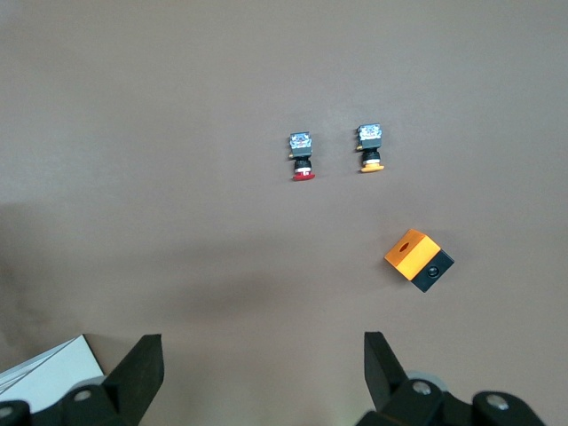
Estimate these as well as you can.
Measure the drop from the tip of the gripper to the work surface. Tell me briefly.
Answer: The tool tip's height over the work surface is 45.8 centimeters.
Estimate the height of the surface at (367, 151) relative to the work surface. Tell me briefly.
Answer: Relative to the work surface, the height of the surface at (367, 151) is 1.6 centimeters.
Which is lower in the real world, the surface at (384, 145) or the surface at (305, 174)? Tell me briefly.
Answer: The one that's lower is the surface at (384, 145).
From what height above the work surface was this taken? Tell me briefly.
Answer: The camera is 61.3 centimeters above the work surface.
